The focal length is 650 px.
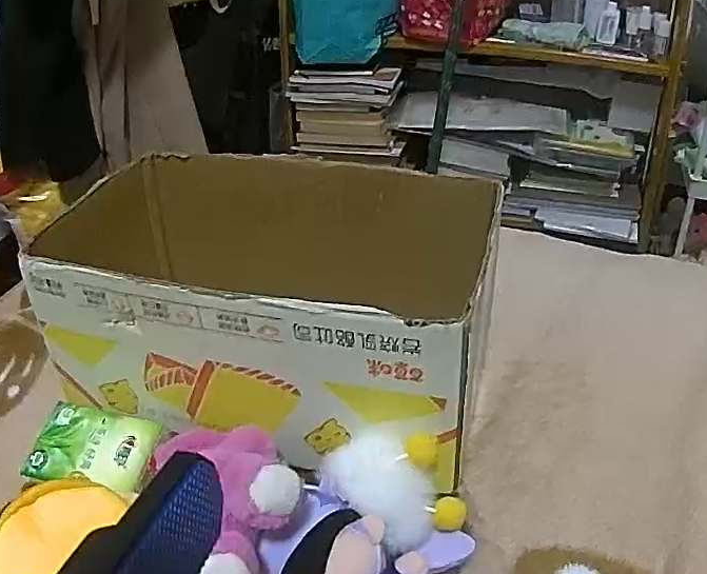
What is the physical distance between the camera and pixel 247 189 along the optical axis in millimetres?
424

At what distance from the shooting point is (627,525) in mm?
300

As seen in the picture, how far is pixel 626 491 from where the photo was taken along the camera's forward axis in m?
0.32

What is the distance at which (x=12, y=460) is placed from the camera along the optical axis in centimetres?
36.4

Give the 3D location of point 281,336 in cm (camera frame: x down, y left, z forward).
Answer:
(2.2, 3.2, 29.0)

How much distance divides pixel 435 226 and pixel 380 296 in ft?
0.22

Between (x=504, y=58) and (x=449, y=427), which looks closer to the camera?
(x=449, y=427)

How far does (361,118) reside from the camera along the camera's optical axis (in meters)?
1.13

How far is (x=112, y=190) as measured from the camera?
15.65 inches

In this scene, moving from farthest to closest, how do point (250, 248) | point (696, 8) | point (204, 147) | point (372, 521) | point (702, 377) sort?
point (204, 147)
point (696, 8)
point (250, 248)
point (702, 377)
point (372, 521)

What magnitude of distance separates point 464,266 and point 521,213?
0.80 metres

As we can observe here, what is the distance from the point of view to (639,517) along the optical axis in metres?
0.30

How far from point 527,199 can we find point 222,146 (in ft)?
1.98

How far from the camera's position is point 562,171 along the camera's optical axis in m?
1.13

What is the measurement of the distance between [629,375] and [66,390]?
0.36 metres

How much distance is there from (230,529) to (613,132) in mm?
1052

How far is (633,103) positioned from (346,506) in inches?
39.70

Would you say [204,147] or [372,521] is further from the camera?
[204,147]

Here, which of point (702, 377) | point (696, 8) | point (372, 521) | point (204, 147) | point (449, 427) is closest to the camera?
point (372, 521)

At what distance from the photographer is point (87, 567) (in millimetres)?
79

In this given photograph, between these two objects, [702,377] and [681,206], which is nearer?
[702,377]

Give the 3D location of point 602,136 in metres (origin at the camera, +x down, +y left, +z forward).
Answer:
(-0.270, -0.435, 1.073)

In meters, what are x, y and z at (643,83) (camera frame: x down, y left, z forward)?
(-0.360, -0.495, 1.014)
